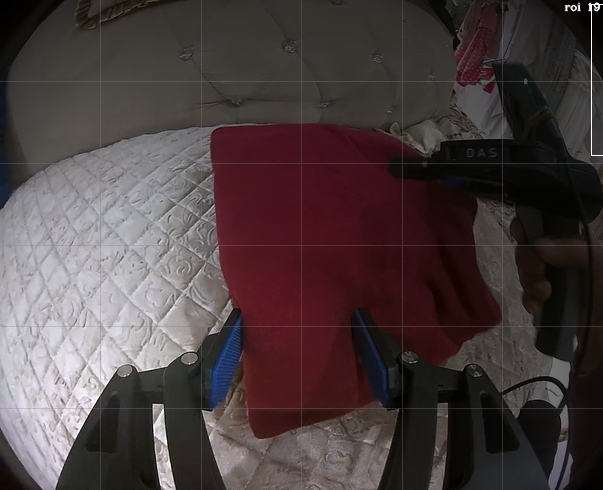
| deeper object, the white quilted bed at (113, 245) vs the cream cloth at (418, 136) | the cream cloth |
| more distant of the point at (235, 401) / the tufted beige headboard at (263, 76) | the tufted beige headboard at (263, 76) |
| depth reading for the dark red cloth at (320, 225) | 136 mm |
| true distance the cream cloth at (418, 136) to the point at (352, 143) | 377 mm |
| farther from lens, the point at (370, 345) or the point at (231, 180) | the point at (231, 180) |
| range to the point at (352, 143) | 184 mm |
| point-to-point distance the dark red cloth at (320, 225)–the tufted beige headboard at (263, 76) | 314 mm |
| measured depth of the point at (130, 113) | 258 mm |
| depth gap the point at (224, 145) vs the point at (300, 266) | 48 mm |
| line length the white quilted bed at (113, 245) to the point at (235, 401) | 166 mm |
